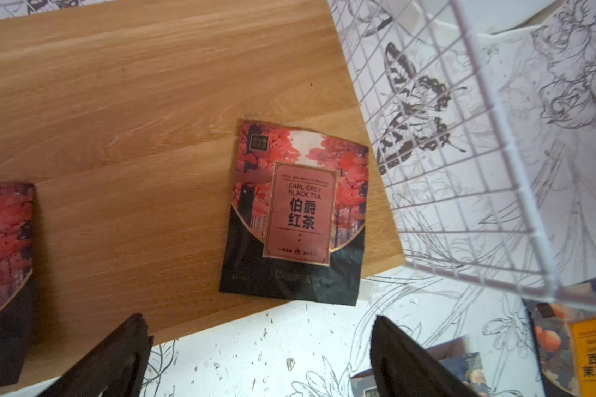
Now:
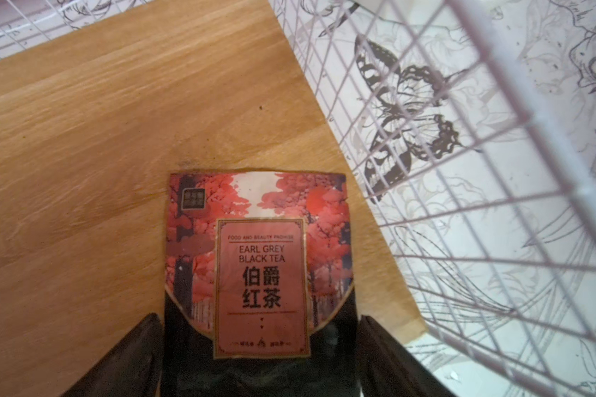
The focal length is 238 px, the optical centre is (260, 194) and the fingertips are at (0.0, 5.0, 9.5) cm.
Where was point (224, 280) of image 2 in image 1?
[276, 204]
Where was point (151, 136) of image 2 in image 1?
[225, 89]
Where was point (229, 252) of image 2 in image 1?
[281, 186]
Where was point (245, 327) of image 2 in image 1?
[287, 238]
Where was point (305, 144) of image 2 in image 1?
[340, 118]
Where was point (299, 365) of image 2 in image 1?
[320, 270]
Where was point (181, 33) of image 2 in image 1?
[256, 12]
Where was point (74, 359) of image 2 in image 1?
[153, 243]
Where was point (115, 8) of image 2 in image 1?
out of view
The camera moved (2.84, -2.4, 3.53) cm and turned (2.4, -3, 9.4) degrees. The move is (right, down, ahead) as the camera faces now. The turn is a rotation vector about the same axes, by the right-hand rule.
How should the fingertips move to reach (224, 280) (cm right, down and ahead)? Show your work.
In image 1: (276, 204)
Lens distortion: small
Without the rotation = (276, 204) rotated by (-2.4, 3, -9.4) degrees = (291, 210)
Disparity in y = 210 - 280 = -70 px
Pixels from centre = 210 - 194 = 16 px
Depth = (focal length × move down - pixels from centre × move ahead) / disparity = (238 × (-2.4) - 16 × 3.53) / (-70) = (-571.2 - 56.48) / (-70) = -627.68 / (-70) = 9.0 cm
Right of the camera ≈ -1.4 cm
Down from the camera ≈ 3.0 cm
From the fingertips = (right, down, depth) - fingertips = (-1.4, 3.0, 9.0) - (0.0, 5.0, 9.5) = (-1.4, -2.0, -0.5) cm
Would closing now pinch that exact spot? no
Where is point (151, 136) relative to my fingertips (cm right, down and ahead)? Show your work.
In image 1: (225, 89)
Lens distortion: small
Without the rotation = (225, 89) rotated by (-2.4, 3, -9.4) degrees = (223, 107)
Disparity in x = 223 - 151 = 72 px
Pixels from centre = 223 - 260 = -37 px
Depth = (focal length × move right - pixels from centre × move ahead) / disparity = (238 × 2.84 - (-37) × 3.53) / 72 = (675.92 - (-130.61)) / 72 = 806.53 / 72 = 11.2 cm
Right of the camera = (x - centre x) × depth / focal length = (151 - 260) × 11.2 / 238 = -5.1 cm
Down from the camera = (y - centre y) × depth / focal length = (136 - 194) × 11.2 / 238 = -2.7 cm
From the fingertips = (right, down, depth) - fingertips = (-5.1, -2.7, 11.2) - (0.0, 5.0, 9.5) = (-5.1, -7.7, 1.7) cm
Would closing now pinch that exact spot? no
